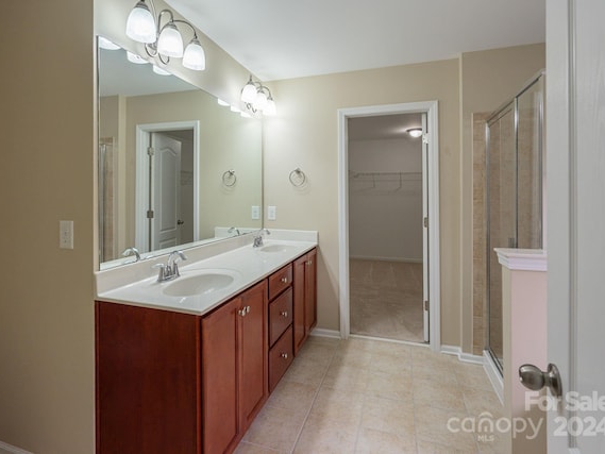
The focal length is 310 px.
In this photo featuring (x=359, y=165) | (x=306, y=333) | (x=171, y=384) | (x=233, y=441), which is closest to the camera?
(x=171, y=384)

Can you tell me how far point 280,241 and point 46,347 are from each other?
185 centimetres

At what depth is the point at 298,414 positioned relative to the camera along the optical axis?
184 cm

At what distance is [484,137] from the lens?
2.41 meters

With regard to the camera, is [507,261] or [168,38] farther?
[168,38]

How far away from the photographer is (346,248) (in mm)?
2846

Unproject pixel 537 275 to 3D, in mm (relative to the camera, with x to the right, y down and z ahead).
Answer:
(982, 205, 1316)

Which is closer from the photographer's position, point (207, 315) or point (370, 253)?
point (207, 315)

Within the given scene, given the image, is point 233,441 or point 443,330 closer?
point 233,441

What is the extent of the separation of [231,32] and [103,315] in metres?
1.96

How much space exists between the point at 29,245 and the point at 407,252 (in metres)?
5.67

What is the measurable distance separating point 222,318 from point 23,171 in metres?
1.21

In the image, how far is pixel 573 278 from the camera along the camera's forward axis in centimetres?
55

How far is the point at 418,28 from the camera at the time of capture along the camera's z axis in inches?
83.0

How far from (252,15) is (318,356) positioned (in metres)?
2.51

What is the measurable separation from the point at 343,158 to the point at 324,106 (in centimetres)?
52

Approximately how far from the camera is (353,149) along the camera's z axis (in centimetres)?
615

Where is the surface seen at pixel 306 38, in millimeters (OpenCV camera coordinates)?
(28, -1352, 2215)

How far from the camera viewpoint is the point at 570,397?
21.6 inches

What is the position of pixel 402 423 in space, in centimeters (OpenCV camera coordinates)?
(57, 113, 178)

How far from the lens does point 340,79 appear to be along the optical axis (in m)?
2.79

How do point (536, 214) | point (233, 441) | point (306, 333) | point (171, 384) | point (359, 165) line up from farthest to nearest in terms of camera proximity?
point (359, 165)
point (306, 333)
point (536, 214)
point (233, 441)
point (171, 384)

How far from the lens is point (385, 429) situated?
5.68 feet
